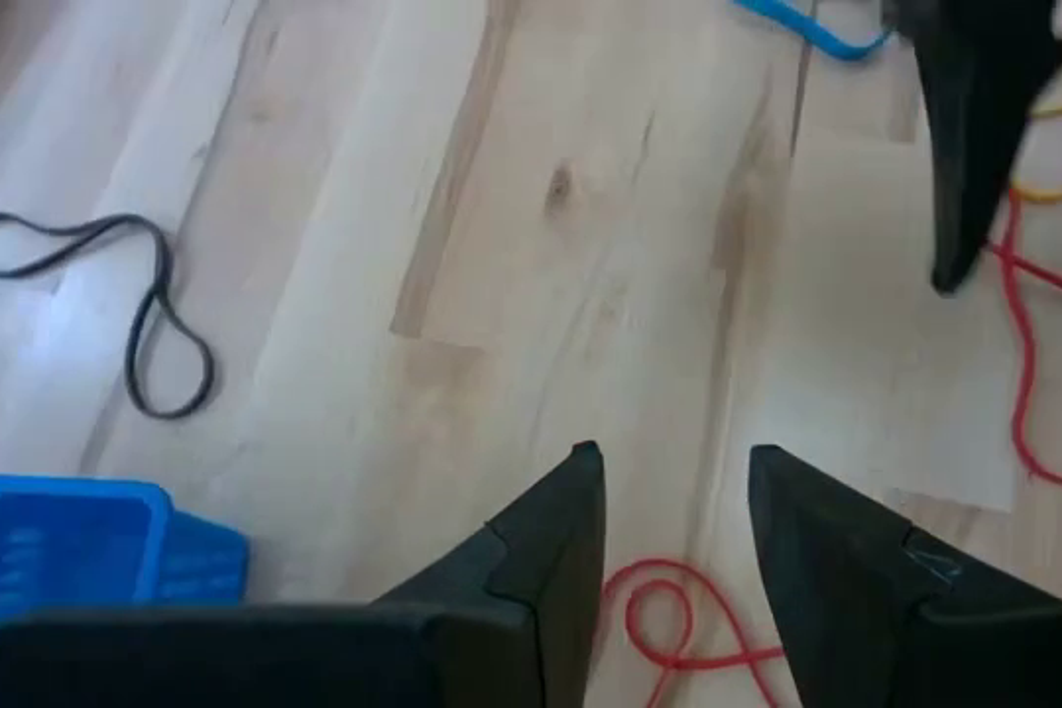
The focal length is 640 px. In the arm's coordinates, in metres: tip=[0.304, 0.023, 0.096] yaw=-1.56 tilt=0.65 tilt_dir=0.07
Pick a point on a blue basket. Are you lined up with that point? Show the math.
Blue basket: pixel (93, 543)
Where the gripper would land, going straight down: (668, 512)
Gap right in the image ≈ -0.192 m
Gap up in the image ≈ -0.010 m
Image right, in the arm's axes = (cos(yaw), sin(yaw)) = (cos(-1.56), sin(-1.56)) = (0.011, -1.000)
Image up, in the arm's axes = (-sin(yaw), cos(yaw)) = (1.000, 0.011)
Move = gap right * image right + gap up * image up = -0.192 * (0.011, -1.000) + (-0.010) * (1.000, 0.011) = (-0.012, 0.192) m
Target = tip + move = (0.304, 0.023) + (-0.012, 0.192) = (0.292, 0.215) m
Distance to move = sqrt((-0.012)^2 + 0.192^2) = 0.192 m
Lined up (within 0.02 m)? 0.192 >= 0.02, so no
